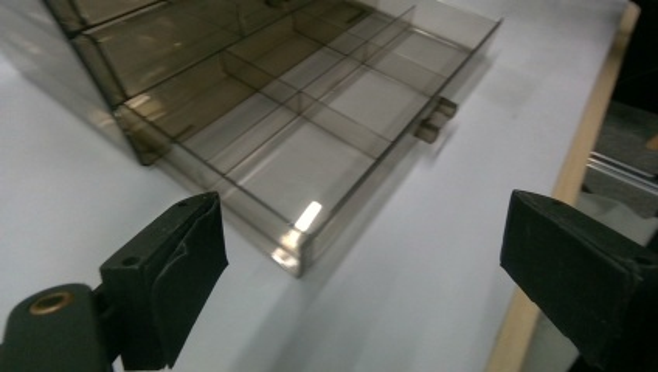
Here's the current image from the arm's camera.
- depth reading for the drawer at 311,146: 195 millimeters
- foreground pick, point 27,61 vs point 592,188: point 27,61
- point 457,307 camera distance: 146 millimeters
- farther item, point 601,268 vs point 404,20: point 404,20
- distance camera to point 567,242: 70 millimeters
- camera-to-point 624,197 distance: 1093 millimeters
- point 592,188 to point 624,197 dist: 102 millimeters
